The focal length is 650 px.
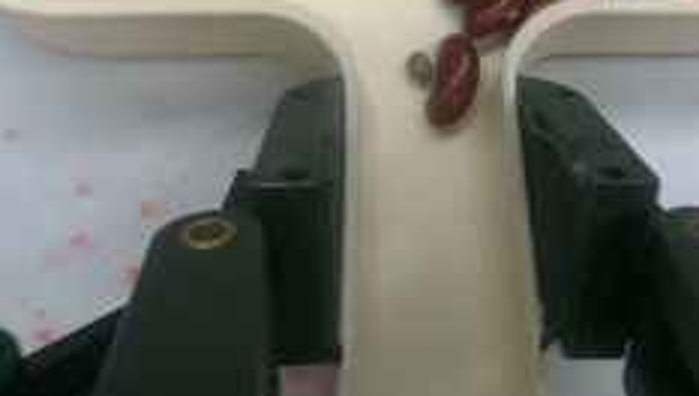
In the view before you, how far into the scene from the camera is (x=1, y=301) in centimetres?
11.0

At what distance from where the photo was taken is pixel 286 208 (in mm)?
70

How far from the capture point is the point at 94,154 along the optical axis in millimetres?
116

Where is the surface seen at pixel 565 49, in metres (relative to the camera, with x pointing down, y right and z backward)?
(-0.024, 0.035, -0.103)

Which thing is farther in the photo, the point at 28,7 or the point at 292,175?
the point at 28,7

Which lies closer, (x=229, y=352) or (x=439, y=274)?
(x=229, y=352)

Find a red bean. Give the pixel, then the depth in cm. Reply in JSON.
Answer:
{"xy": [454, 79], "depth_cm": 10.0}

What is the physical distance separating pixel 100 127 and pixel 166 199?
0.061 feet

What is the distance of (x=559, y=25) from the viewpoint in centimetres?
9.2

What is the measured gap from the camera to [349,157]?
0.09 meters

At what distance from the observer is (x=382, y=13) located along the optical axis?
0.361 ft

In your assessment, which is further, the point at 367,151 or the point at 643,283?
the point at 367,151

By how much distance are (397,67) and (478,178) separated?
2.3 cm

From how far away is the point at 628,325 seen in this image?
7.1 cm

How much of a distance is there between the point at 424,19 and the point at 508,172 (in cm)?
3.3

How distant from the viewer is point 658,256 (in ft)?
0.21

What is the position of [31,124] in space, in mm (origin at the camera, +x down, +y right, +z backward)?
(-13, -56, -118)

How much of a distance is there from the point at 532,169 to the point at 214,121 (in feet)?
0.19
